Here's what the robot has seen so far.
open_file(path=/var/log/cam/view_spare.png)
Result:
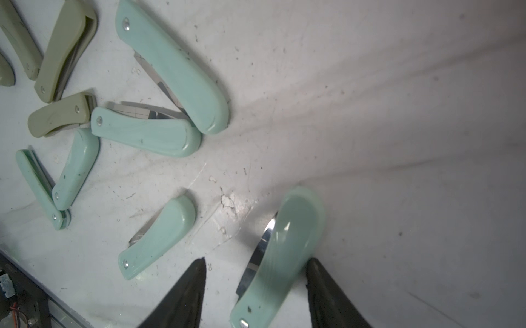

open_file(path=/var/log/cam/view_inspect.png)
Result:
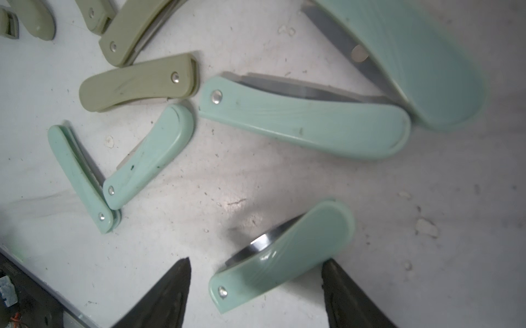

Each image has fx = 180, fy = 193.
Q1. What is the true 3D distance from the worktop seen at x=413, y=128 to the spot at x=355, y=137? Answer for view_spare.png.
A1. 19 mm

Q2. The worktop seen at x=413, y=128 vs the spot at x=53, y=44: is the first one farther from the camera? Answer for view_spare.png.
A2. no

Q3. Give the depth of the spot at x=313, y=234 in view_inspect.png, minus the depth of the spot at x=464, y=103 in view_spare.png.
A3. 26 mm

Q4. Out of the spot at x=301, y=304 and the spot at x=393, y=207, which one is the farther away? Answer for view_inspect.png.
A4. the spot at x=301, y=304

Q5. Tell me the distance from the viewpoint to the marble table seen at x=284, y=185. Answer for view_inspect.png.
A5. 97 mm

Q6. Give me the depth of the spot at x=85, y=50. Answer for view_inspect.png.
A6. 140 mm

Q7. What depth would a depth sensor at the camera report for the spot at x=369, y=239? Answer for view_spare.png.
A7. 80 mm

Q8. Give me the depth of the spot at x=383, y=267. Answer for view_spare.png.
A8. 80 mm

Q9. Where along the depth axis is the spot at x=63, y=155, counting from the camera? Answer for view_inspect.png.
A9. 153 mm

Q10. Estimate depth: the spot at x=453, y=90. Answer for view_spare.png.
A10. 63 mm

